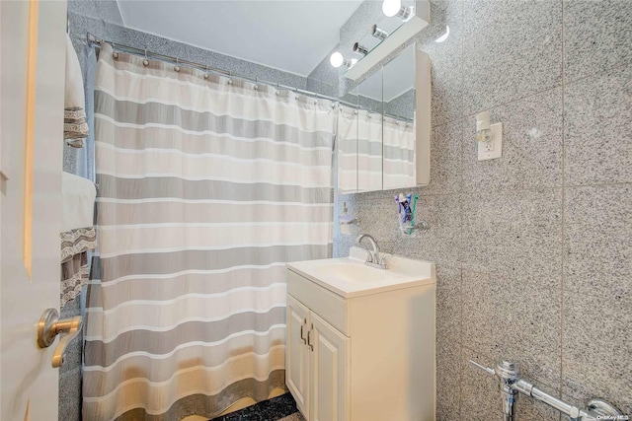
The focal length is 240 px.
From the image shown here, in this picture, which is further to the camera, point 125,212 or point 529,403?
point 125,212

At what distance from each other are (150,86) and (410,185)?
1.53 m

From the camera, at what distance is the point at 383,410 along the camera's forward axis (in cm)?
98

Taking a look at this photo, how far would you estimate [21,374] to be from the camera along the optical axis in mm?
363

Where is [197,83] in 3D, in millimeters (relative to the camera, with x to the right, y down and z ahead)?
(-733, -785, 1474)

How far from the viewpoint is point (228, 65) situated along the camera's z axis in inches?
79.3

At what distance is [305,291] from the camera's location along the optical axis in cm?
123

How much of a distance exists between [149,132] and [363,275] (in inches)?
57.8

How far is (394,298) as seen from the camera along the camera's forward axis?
1.00 meters

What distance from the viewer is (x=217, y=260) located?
1.50 metres

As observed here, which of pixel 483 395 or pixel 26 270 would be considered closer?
pixel 26 270

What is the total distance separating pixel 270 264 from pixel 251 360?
63 centimetres

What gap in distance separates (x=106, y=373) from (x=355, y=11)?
8.54ft

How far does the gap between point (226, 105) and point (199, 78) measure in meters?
0.21

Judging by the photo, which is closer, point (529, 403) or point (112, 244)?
point (529, 403)

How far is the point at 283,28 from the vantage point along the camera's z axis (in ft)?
5.64

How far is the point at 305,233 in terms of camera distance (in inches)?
69.1

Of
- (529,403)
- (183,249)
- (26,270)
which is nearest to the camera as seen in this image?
(26,270)

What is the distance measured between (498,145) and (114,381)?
6.96ft

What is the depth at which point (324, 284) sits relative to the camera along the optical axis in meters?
1.05

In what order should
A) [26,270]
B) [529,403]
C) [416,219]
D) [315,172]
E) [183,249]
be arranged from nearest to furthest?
[26,270], [529,403], [416,219], [183,249], [315,172]

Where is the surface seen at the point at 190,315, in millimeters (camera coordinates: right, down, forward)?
(-754, 633, 1432)

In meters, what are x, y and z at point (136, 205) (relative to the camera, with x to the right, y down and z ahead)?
(-1.00, -0.03, 1.33)
